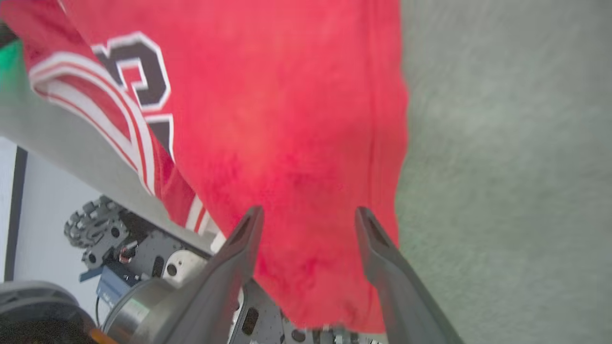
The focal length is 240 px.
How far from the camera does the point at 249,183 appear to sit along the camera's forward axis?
0.153 meters

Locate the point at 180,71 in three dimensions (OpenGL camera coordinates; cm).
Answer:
(-7.7, 6.2, -14.5)

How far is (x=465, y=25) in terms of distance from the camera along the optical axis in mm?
125

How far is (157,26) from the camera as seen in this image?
0.139m

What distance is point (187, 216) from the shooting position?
0.186m

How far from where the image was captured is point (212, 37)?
0.138 m

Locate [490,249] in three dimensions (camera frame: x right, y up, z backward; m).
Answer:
(0.104, -0.044, -0.130)

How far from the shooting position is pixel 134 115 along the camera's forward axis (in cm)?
17.9

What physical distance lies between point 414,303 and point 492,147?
0.350ft

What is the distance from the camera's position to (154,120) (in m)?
0.155

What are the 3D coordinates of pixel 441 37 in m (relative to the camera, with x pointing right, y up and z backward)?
(0.076, 0.075, -0.128)

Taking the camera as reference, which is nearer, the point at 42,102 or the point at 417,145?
the point at 417,145

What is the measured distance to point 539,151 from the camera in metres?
0.119

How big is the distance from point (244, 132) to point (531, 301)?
0.637 feet

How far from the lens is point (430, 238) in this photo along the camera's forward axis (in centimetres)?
13.9

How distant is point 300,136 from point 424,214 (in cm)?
8.7

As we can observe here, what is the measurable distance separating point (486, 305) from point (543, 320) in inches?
1.29

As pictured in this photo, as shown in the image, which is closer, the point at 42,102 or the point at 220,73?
the point at 220,73

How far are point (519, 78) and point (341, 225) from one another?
0.124 m

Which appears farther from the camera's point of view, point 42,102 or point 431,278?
point 42,102

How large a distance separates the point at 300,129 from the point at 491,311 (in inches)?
6.03
